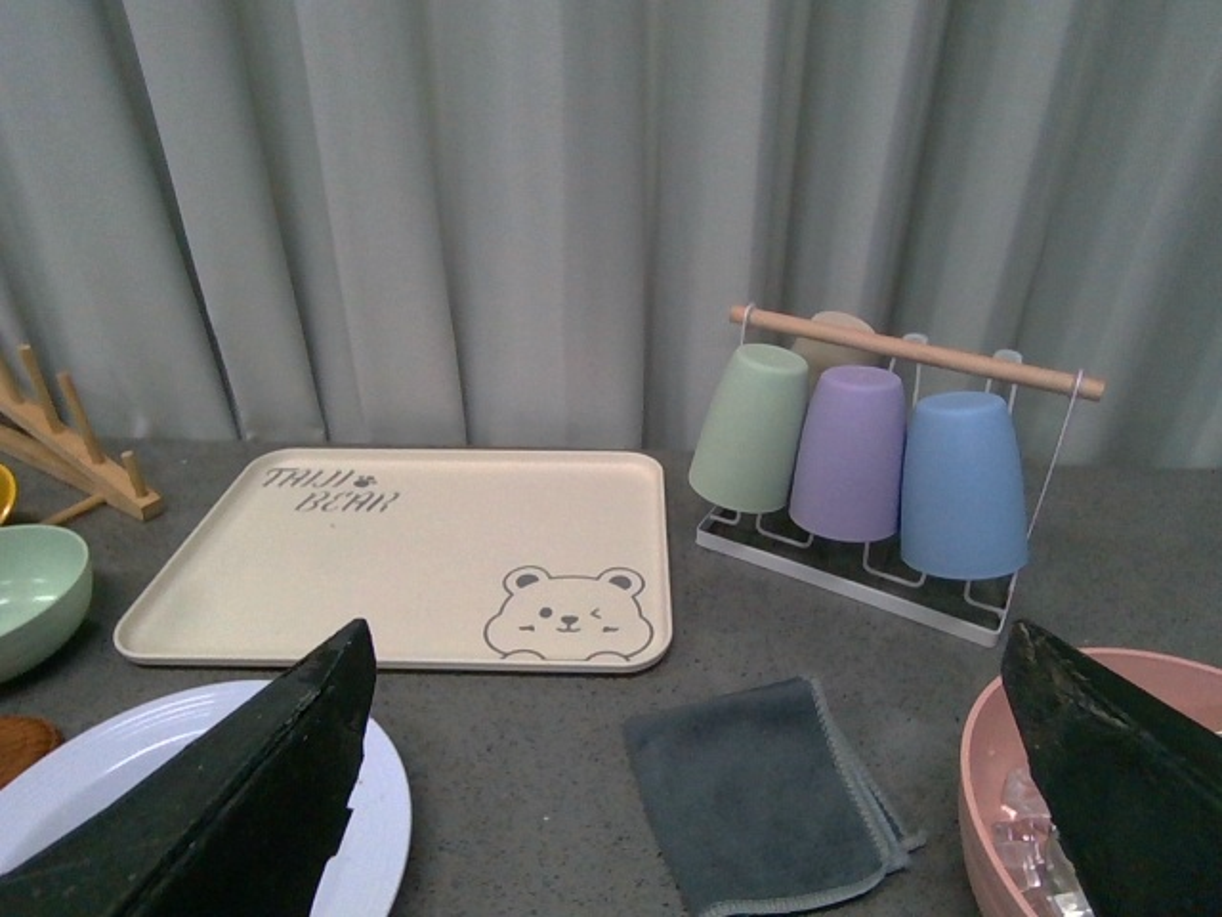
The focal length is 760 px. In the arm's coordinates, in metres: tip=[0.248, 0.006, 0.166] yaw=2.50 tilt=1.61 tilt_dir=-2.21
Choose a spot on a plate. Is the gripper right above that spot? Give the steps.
Plate: pixel (107, 759)
Going straight down, the gripper lands: below the image
Gap right in the image ≈ -0.287 m
Gap up in the image ≈ 0.205 m
Image right, in the arm's axes = (cos(yaw), sin(yaw)) = (cos(2.50), sin(2.50)) = (-0.801, 0.598)
Image up, in the arm's axes = (-sin(yaw), cos(yaw)) = (-0.598, -0.801)
Move = gap right * image right + gap up * image up = -0.287 * (-0.801, 0.598) + 0.205 * (-0.598, -0.801) = (0.107, -0.336) m
Goal = tip + move = (0.248, 0.006) + (0.107, -0.336) = (0.355, -0.330) m
Distance to move = sqrt(0.107^2 + (-0.336)^2) = 0.353 m
Lined up (within 0.02 m)? 0.353 >= 0.02, so no
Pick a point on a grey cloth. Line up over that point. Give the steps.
Grey cloth: pixel (770, 820)
Going straight down, the gripper lands: below the image
Gap right in the image ≈ 0.067 m
Gap up in the image ≈ 0.183 m
Image right, in the arm's axes = (cos(yaw), sin(yaw)) = (cos(2.50), sin(2.50)) = (-0.801, 0.598)
Image up, in the arm's axes = (-sin(yaw), cos(yaw)) = (-0.598, -0.801)
Move = gap right * image right + gap up * image up = 0.067 * (-0.801, 0.598) + 0.183 * (-0.598, -0.801) = (-0.163, -0.107) m
Goal = tip + move = (0.248, 0.006) + (-0.163, -0.107) = (0.085, -0.101) m
Distance to move = sqrt((-0.163)^2 + (-0.107)^2) = 0.195 m
Already lined up (within 0.02 m)? 0.195 >= 0.02, so no
